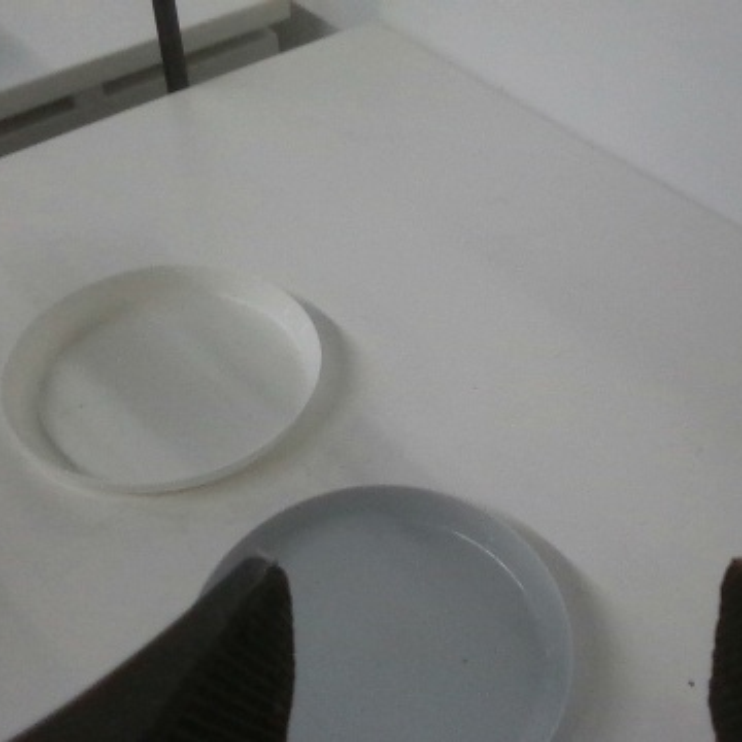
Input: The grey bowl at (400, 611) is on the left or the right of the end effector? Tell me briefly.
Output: The lateral correction needed for the grey bowl at (400, 611) is to the left.
